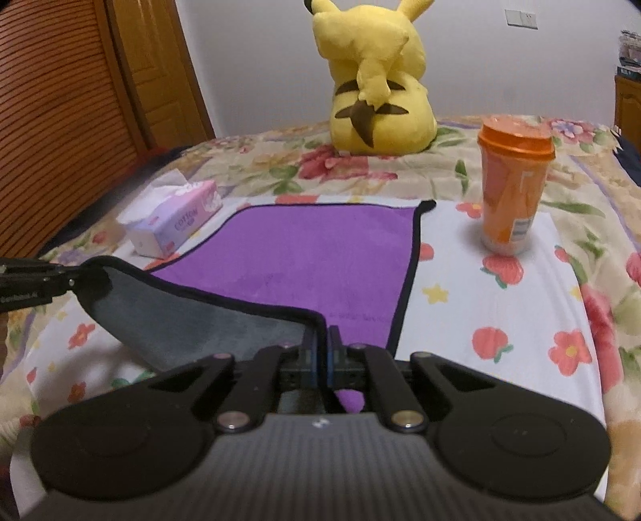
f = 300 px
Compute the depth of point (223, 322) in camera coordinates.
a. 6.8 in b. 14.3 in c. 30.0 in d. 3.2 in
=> a
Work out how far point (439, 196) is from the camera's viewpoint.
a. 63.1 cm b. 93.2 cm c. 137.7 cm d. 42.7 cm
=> d
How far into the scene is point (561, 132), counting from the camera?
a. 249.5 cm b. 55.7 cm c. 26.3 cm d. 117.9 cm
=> b
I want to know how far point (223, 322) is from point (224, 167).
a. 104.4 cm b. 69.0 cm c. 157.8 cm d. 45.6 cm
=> b
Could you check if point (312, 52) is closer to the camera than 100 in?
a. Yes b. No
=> a
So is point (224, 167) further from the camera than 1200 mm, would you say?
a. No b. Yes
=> a
